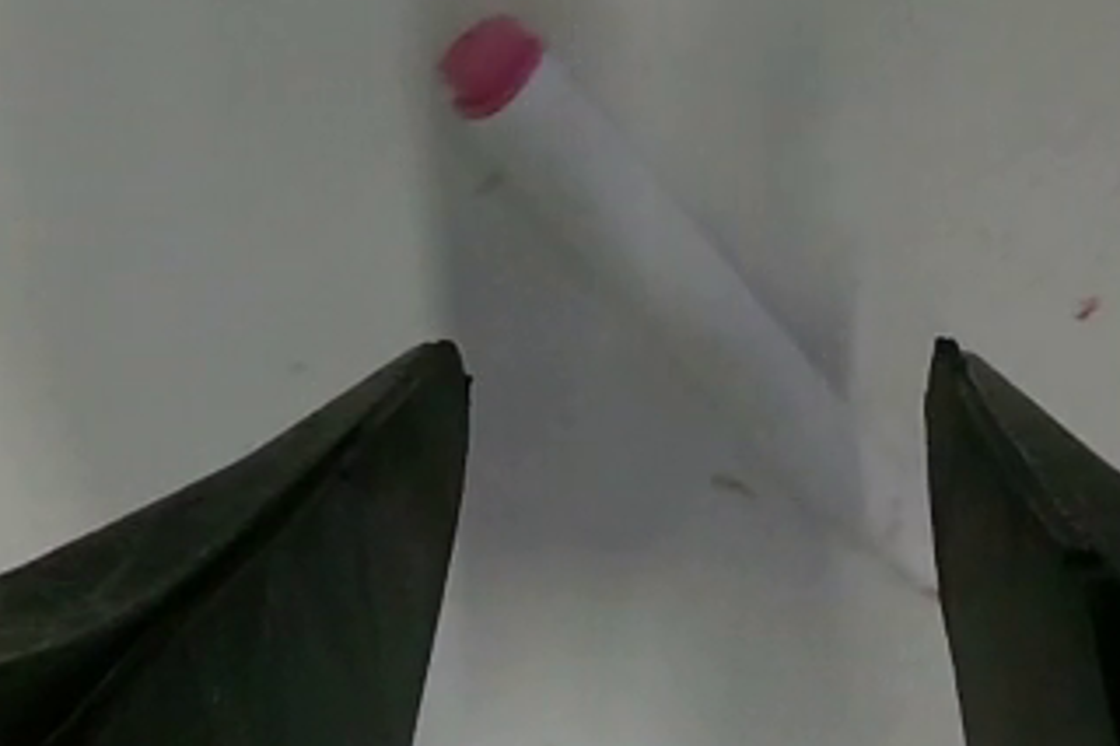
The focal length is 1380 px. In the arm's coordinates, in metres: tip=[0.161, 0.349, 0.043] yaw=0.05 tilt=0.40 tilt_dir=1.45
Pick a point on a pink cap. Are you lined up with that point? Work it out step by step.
Pink cap: pixel (495, 57)
Going straight down, the gripper lands at: (681, 238)
Offset right in the picture ≈ -0.022 m
Offset up in the picture ≈ 0.026 m
Picture right, in the arm's axes = (cos(yaw), sin(yaw)) = (cos(0.05), sin(0.05)) = (0.999, 0.050)
Picture up, in the arm's axes = (-sin(yaw), cos(yaw)) = (-0.050, 0.999)
Move = offset right × picture right + offset up × picture up = -0.022 × (0.999, 0.050) + 0.026 × (-0.050, 0.999) = (-0.023, 0.025) m
New position = tip + move = (0.161, 0.349) + (-0.023, 0.025) = (0.138, 0.374) m
Distance to move = √((-0.023)² + 0.025²) = 0.034 m
Lined up (within 0.02 m)? 0.034 ≥ 0.02, so no
